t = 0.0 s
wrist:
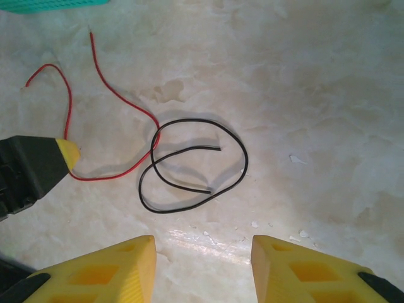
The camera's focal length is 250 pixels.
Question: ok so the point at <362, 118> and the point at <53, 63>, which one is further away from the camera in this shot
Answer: the point at <53, 63>

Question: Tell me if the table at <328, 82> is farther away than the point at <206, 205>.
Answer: no

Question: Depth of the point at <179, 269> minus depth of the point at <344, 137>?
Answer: 2.4 inches

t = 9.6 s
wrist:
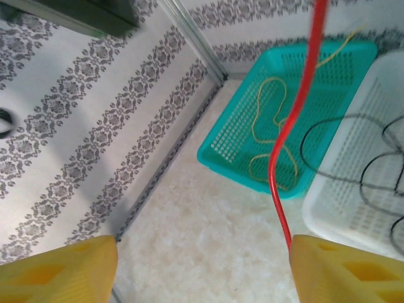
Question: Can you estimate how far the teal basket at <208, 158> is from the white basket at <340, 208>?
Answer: 11.3 inches

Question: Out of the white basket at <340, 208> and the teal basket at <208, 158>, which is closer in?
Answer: the white basket

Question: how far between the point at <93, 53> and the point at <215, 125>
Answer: 14.2 inches

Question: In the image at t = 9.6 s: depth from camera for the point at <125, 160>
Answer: 29.9 inches

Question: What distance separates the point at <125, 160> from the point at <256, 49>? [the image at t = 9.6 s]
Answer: 19.9 inches

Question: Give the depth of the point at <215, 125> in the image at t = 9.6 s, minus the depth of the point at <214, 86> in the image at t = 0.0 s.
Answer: 12.4 inches

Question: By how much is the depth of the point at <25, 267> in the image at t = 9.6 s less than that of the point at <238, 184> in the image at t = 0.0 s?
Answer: 7.6 inches

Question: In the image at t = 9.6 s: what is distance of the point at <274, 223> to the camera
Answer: 19.6 inches

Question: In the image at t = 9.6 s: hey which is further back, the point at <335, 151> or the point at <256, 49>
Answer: the point at <256, 49>

